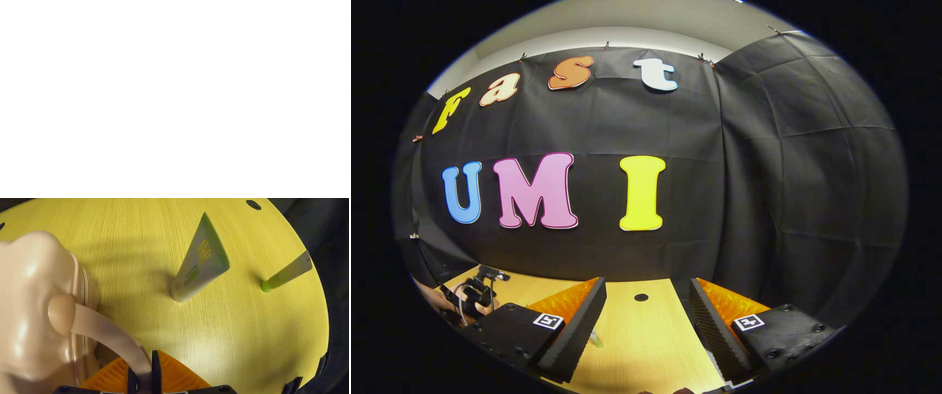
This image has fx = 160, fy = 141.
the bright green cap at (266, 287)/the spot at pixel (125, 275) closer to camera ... The spot at pixel (125, 275)
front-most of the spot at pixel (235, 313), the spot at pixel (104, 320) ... The spot at pixel (104, 320)
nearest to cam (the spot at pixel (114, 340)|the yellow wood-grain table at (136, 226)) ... The spot at pixel (114, 340)
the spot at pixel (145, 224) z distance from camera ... 10.7 inches
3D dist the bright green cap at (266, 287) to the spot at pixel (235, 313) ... 3.8 inches
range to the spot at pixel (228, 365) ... 8.8 inches
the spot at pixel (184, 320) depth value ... 9.1 inches
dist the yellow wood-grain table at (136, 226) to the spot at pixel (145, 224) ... 0.7 inches
